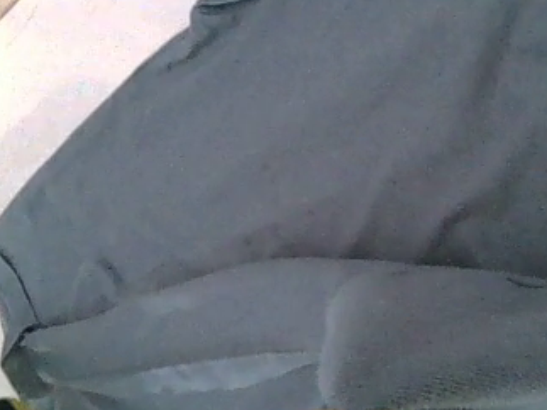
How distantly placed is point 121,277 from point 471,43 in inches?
12.83

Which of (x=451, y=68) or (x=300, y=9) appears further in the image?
(x=300, y=9)

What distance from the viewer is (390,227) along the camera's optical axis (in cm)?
37.7

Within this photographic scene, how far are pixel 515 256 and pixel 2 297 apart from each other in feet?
1.60

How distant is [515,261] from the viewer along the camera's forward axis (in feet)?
1.07

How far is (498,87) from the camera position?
0.33 m

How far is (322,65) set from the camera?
408mm

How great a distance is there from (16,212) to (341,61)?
0.38 metres

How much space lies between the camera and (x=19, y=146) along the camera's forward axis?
0.64 m

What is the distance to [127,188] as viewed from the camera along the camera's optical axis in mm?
531

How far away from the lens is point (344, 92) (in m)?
0.40

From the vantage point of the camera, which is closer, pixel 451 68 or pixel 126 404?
pixel 451 68

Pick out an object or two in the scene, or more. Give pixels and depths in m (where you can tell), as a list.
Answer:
- t-shirt (385, 353)
- cloth (478, 90): 0.341 m

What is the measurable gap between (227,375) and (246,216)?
0.341 ft

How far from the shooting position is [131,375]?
0.48 metres

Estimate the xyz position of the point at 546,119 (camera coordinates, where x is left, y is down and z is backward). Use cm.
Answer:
(-13.5, -4.2, -31.8)

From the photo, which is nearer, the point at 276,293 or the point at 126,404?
the point at 276,293

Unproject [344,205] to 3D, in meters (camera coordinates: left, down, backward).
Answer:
(-0.043, 0.000, -0.398)
